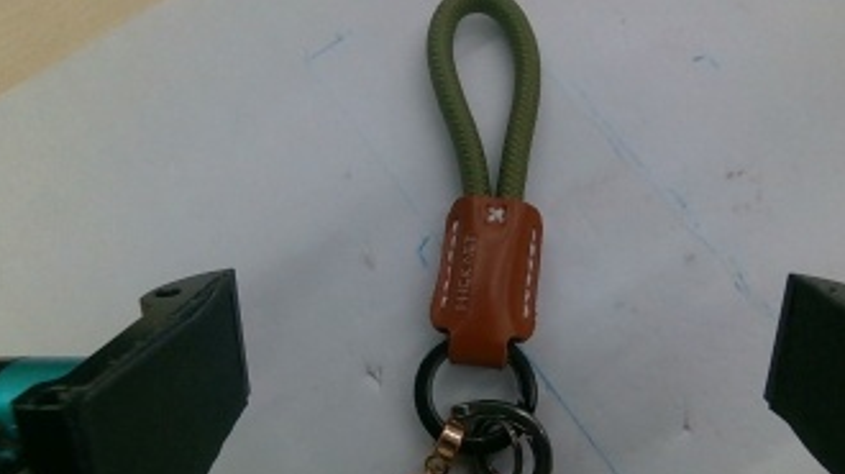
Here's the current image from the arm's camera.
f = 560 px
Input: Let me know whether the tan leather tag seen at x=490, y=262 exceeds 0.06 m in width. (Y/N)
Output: N
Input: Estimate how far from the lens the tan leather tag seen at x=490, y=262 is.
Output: About 0.127 m from the camera.
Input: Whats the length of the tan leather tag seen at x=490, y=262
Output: It comes to about 0.039 m.
